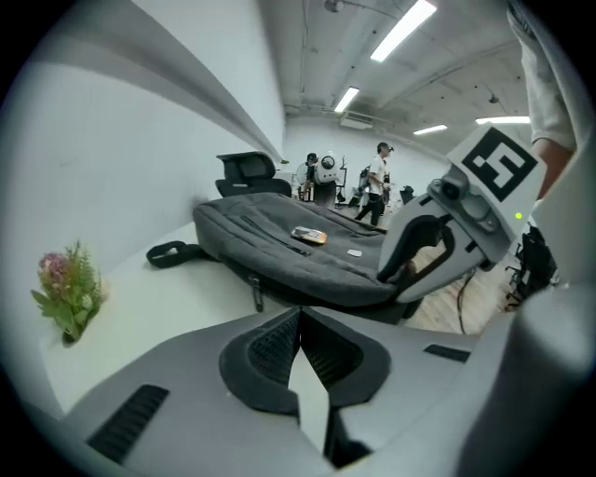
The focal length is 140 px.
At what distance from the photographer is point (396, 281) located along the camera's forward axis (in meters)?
0.13

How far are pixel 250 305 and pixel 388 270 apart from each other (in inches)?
6.98

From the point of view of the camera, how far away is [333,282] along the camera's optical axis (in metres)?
0.13

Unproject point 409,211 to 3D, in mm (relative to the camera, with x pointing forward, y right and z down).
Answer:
(138, 129, -32)

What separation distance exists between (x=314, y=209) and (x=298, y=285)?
29.0cm

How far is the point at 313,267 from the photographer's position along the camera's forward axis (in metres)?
0.15

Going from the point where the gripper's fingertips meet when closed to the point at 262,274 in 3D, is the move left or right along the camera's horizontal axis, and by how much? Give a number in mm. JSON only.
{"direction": "left", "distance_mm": 47}

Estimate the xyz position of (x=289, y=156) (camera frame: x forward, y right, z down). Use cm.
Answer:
(410.4, -29.4, -258.4)

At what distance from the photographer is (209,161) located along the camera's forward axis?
81.1 centimetres

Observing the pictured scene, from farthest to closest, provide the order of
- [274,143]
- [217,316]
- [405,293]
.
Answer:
[274,143] → [217,316] → [405,293]

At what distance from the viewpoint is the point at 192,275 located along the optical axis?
0.702 ft

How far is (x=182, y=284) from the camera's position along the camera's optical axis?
0.625 feet

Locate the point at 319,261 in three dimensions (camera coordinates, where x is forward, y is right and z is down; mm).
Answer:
(199, 31, 33)

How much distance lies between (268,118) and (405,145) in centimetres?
501.6

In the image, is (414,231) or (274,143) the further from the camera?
(274,143)

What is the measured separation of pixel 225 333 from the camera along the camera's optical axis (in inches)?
2.28

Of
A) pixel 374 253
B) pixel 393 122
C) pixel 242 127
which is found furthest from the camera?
pixel 393 122

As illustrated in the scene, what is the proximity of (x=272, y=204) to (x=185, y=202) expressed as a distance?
0.62m

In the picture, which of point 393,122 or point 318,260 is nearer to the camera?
point 318,260

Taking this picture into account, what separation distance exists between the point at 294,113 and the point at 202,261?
17.071 ft

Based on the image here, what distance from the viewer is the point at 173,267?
0.732ft

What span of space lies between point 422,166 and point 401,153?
1047 millimetres

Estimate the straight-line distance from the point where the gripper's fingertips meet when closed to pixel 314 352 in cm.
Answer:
3.9

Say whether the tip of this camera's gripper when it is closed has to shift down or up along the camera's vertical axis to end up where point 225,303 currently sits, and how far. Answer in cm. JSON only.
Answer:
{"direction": "down", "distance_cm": 3.7}

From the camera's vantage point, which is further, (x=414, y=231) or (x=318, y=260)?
(x=318, y=260)

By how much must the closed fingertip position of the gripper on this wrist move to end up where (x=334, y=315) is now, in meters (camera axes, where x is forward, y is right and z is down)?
(-0.020, 0.018, 0.001)

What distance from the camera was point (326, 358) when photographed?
71 millimetres
